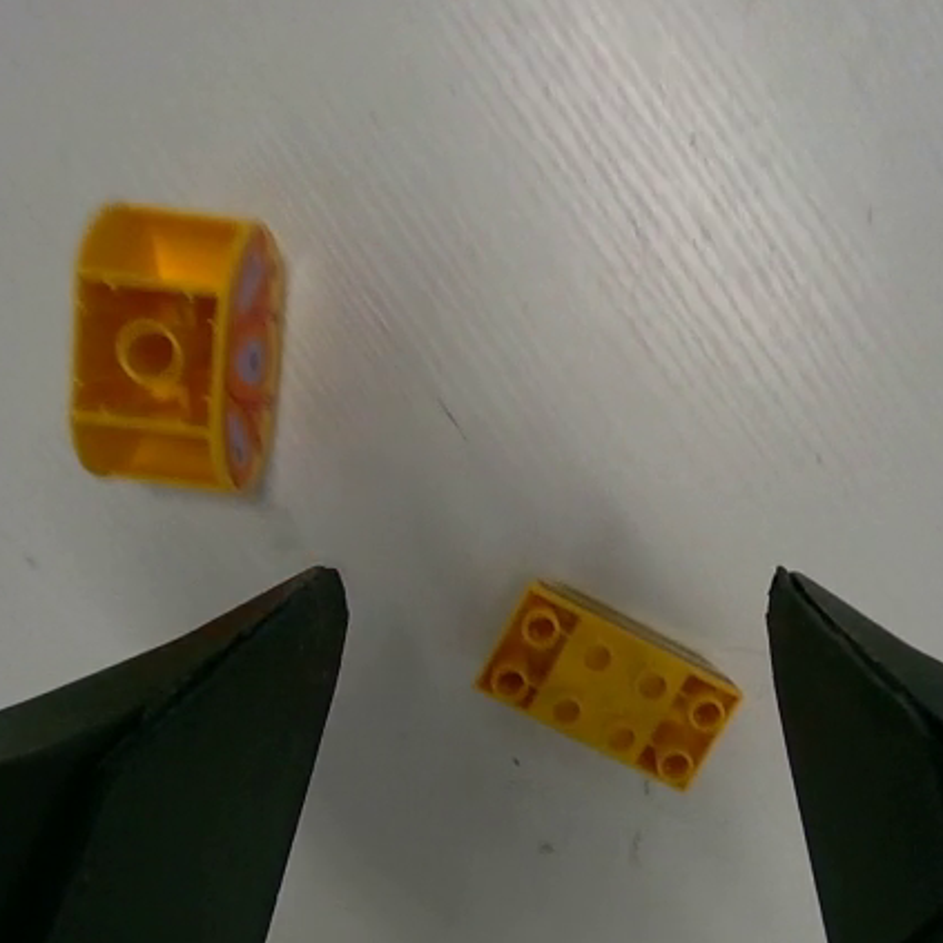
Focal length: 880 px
- claw tip to the lego located at <574, 663> distance (millimetres): 79
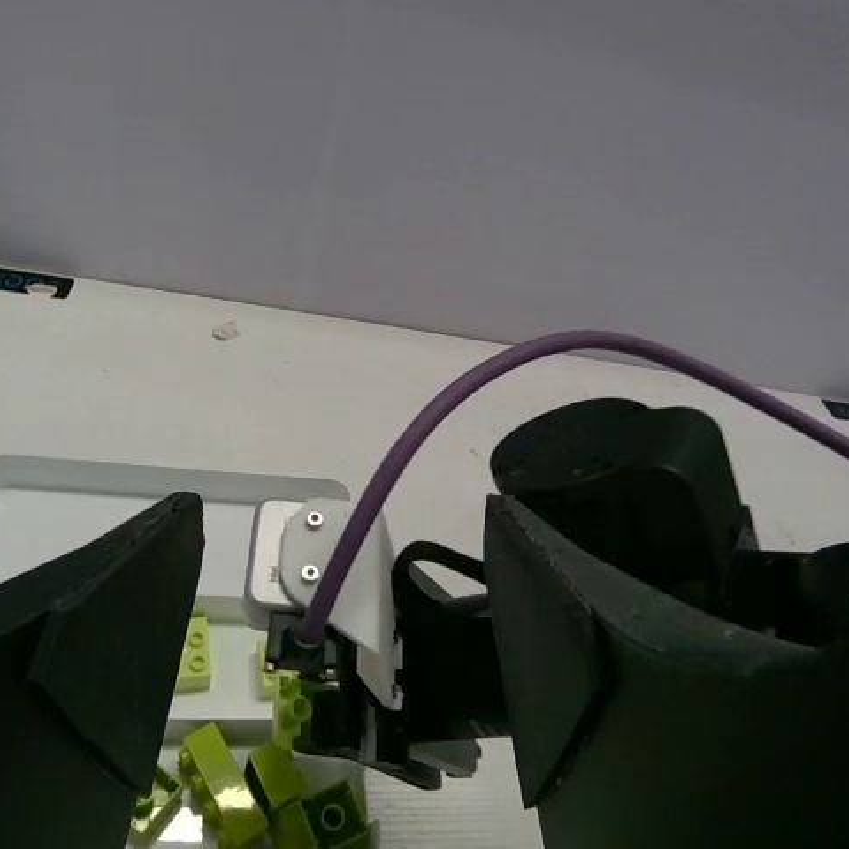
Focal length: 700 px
- claw tip to the lime green lego located at <211, 770> distance (millimetres): 295
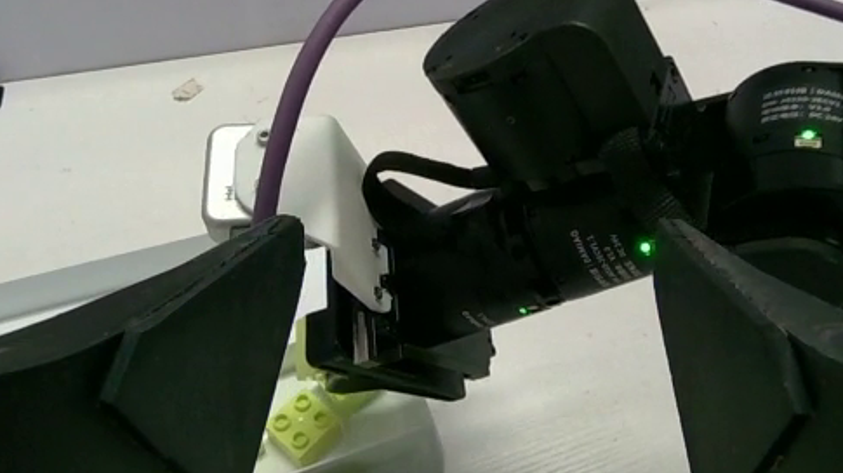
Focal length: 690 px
- claw tip to the lime green lego located at <301, 428> distance (millimetres): 308
